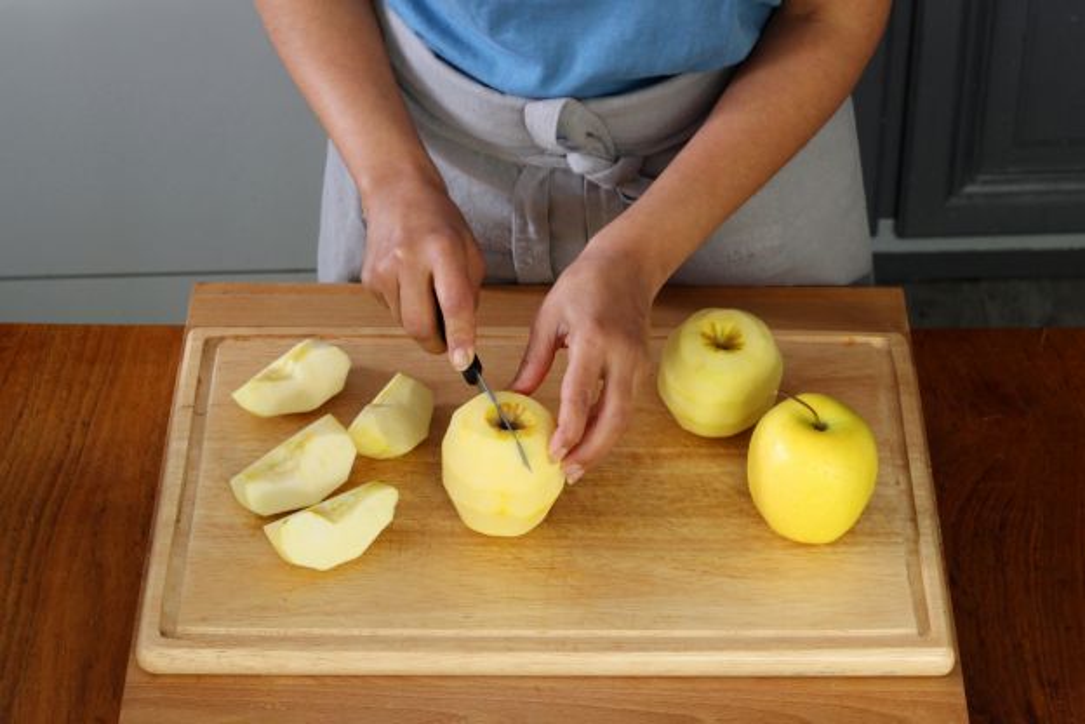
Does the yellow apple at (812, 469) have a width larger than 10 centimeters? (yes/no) No.
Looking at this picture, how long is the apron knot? Roughly 9 centimeters.
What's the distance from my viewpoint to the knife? Roughly 144 centimeters.
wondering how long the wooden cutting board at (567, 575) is Roughly 44 centimeters.
